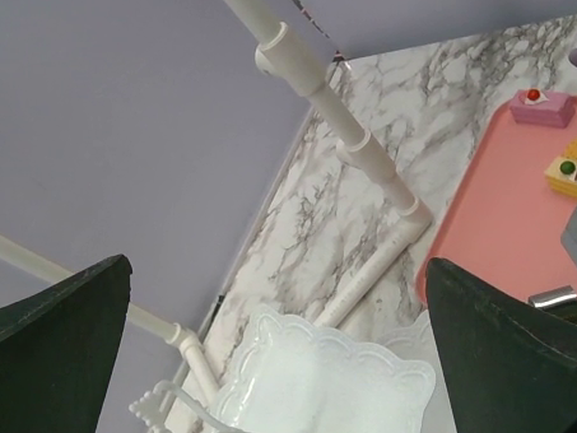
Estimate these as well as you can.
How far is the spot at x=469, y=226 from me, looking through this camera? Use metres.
I'd say 0.598 metres.
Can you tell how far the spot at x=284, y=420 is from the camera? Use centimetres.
I'd say 31.1 centimetres.
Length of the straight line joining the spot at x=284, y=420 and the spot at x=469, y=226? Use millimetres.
Approximately 381 millimetres.
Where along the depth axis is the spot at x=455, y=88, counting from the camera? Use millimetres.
Estimated at 742 millimetres.
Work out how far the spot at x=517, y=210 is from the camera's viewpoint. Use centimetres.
Depth: 56.8 centimetres.
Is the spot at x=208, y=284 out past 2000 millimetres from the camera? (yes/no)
No
